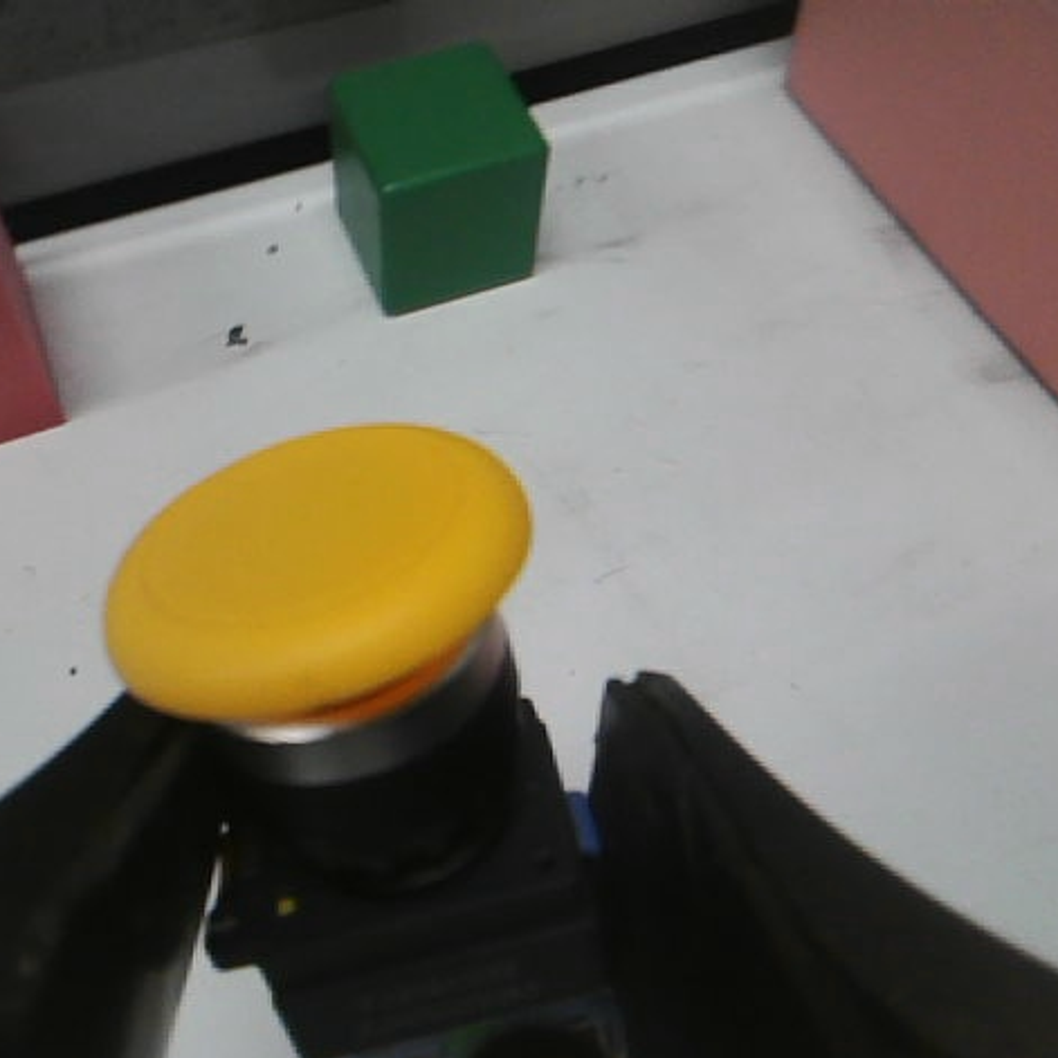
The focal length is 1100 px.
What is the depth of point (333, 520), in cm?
10.1
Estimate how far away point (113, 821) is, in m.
0.083
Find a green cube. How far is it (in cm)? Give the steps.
Pixel: (439, 147)
Edges: (413, 58), (471, 291)
Apparent span = √((471 - 413)² + (291 - 58)²) = 240 px
Actual span ≈ 6.7 cm
Depth = focal length · actual span / apparent span = 1100 · 6.7 / 240 = 30.7 cm
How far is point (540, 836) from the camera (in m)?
0.108
